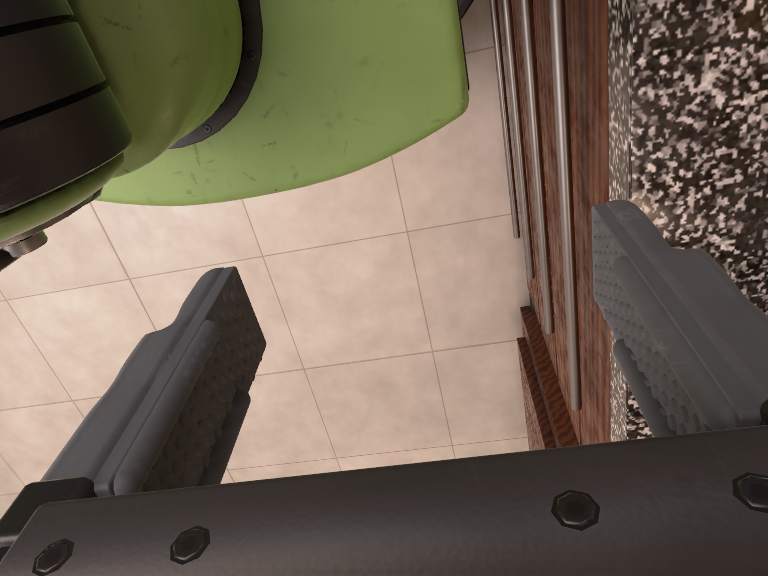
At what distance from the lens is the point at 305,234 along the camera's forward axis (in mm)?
1537

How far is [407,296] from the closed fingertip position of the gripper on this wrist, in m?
1.473

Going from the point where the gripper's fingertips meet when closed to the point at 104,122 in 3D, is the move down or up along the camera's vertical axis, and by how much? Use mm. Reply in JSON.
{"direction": "up", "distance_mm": 53}

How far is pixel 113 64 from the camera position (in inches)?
8.78

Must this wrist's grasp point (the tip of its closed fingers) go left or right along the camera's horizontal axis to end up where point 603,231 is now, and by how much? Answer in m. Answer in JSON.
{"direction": "right", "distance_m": 0.044}

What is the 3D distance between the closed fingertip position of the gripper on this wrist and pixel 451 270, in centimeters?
143.1

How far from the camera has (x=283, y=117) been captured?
337 mm

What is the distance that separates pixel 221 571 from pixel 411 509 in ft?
0.071

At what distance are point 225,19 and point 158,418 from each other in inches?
9.47

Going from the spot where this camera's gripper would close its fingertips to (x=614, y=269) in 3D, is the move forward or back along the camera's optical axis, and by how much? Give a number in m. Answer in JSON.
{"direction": "back", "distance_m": 0.037}

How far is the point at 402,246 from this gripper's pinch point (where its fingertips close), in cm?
139.3

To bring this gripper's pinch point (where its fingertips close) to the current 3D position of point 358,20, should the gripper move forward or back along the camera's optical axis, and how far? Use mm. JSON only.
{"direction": "forward", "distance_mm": 154}

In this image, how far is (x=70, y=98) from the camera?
17.3 centimetres

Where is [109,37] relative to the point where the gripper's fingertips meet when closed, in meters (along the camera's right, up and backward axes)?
(-0.118, 0.098, -0.067)

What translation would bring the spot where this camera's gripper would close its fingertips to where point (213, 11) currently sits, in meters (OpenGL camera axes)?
(-0.090, 0.130, -0.111)

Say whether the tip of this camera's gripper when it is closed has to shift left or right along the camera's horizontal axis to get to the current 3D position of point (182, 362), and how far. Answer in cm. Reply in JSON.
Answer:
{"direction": "left", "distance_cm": 5.1}

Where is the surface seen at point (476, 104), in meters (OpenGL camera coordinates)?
(0.223, 0.443, -1.332)

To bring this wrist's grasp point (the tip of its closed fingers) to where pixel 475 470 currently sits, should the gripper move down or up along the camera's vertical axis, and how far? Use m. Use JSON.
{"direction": "down", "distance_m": 0.023}

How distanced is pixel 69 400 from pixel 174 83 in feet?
6.582

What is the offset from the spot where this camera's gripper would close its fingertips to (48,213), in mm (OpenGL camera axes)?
(-114, 21, -20)
